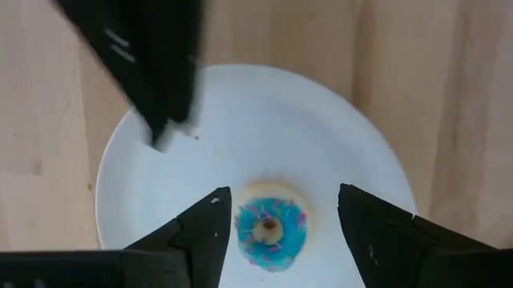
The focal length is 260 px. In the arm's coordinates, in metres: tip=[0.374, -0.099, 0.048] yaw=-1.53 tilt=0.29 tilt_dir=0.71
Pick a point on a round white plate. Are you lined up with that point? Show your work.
Round white plate: pixel (321, 137)
Going straight down, the gripper lands at: (290, 168)
Offset right in the image ≈ 0.018 m
Offset up in the image ≈ 0.020 m
Image right, in the arm's axes = (cos(yaw), sin(yaw)) = (cos(-1.53), sin(-1.53)) = (0.041, -0.999)
Image up, in the arm's axes = (-sin(yaw), cos(yaw)) = (0.999, 0.041)
Move = offset right × image right + offset up × image up = 0.018 × (0.041, -0.999) + 0.020 × (0.999, 0.041) = (0.021, -0.017) m
Target = tip + move = (0.374, -0.099) + (0.021, -0.017) = (0.395, -0.116) m
Length of the move = √(0.021² + (-0.017)²) = 0.027 m
Lined up (within 0.02 m)? 0.027 ≥ 0.02, so no
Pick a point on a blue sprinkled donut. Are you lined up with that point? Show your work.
Blue sprinkled donut: pixel (269, 233)
Going straight down, the gripper lands at: (290, 168)
Offset right in the image ≈ -0.012 m
Offset up in the image ≈ -0.039 m
Image right, in the arm's axes = (cos(yaw), sin(yaw)) = (cos(-1.53), sin(-1.53)) = (0.041, -0.999)
Image up, in the arm's axes = (-sin(yaw), cos(yaw)) = (0.999, 0.041)
Move = offset right × image right + offset up × image up = -0.012 × (0.041, -0.999) + (-0.039) × (0.999, 0.041) = (-0.039, 0.010) m
Target = tip + move = (0.374, -0.099) + (-0.039, 0.010) = (0.335, -0.089) m
Length of the move = √((-0.039)² + 0.010²) = 0.040 m
Lined up (within 0.02 m)? 0.040 ≥ 0.02, so no
